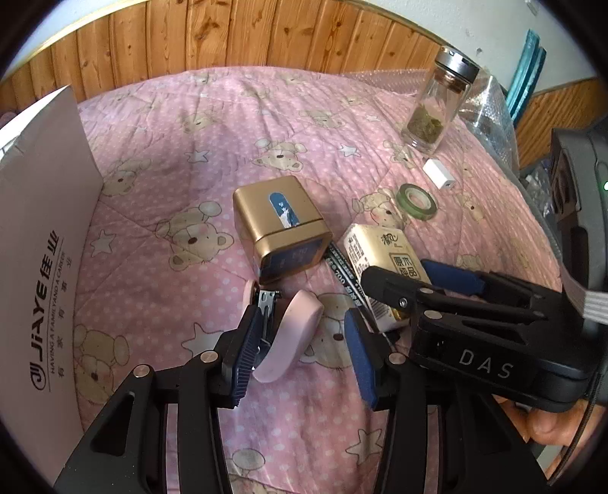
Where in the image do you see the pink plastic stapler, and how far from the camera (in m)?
[292, 334], 0.126 m

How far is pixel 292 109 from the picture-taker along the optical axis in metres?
0.306

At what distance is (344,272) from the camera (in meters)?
0.167

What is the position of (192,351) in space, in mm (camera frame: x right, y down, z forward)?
(-67, 62, 126)

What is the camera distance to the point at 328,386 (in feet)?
0.429

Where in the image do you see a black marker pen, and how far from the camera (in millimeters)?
(344, 274), 167 millimeters

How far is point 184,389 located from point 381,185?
253 millimetres

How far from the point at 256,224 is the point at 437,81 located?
1.136 feet

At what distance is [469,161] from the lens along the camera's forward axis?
36.6 centimetres

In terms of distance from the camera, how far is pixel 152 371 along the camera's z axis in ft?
0.210

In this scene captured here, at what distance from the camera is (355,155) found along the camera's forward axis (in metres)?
0.266

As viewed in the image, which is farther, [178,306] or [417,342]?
[178,306]

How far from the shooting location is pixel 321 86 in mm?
391

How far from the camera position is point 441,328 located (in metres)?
0.065

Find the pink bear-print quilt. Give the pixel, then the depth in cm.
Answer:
(189, 160), 21.1 cm

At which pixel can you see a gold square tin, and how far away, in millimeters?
(279, 227), 131 millimeters

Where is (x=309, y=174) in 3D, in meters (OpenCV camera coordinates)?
(0.009, -0.079, 0.228)

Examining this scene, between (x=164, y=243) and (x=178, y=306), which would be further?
(x=164, y=243)

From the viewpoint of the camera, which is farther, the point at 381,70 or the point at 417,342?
the point at 381,70

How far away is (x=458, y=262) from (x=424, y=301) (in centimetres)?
16.6

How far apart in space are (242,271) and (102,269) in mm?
119
